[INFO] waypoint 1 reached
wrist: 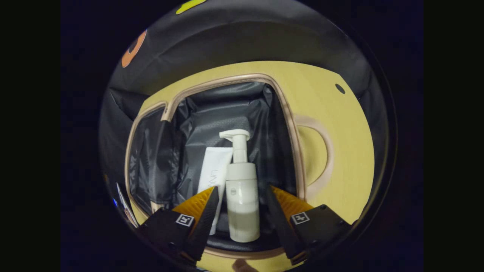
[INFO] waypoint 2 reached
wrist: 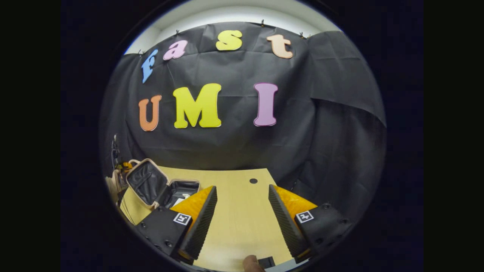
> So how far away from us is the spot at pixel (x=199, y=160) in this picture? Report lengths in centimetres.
82.4
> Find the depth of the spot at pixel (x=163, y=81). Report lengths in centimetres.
65.5
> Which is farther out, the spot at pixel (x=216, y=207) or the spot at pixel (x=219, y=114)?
spot at pixel (x=219, y=114)
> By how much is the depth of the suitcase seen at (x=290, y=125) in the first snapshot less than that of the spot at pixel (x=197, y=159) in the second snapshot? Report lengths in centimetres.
65.2
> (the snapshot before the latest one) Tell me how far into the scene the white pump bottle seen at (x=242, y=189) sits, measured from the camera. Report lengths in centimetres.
12.9
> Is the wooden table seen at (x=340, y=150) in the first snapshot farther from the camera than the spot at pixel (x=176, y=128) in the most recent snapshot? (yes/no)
no
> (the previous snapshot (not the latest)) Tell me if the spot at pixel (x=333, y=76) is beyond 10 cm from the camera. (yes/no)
yes
